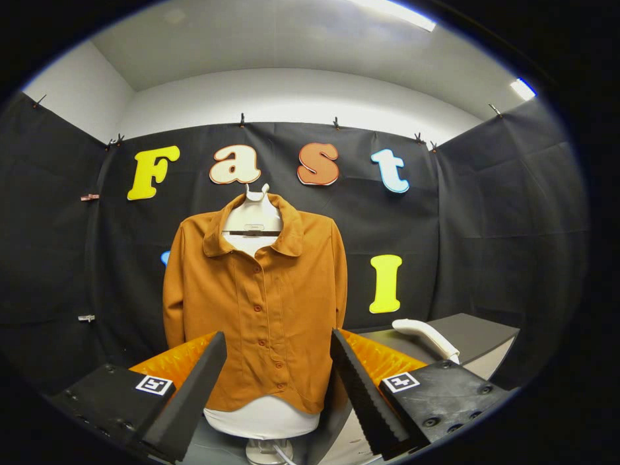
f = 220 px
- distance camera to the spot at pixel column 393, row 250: 1023 millimetres
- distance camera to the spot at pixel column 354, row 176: 1028 millimetres
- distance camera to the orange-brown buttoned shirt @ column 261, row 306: 429 millimetres
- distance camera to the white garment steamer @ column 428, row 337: 422 millimetres
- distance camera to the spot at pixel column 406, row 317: 996 millimetres
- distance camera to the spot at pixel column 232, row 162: 917 millimetres
